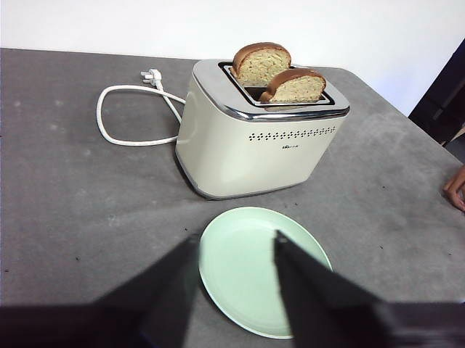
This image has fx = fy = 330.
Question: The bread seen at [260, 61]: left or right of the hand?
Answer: right

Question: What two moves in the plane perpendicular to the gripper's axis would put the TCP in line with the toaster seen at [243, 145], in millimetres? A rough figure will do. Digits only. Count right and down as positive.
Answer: 7, 49

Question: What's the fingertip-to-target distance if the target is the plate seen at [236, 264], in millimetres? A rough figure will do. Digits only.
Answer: 345

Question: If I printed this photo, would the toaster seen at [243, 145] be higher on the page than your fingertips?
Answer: yes

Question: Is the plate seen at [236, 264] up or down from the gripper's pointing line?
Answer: down

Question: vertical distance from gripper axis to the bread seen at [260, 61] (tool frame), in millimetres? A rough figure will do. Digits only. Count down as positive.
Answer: -58

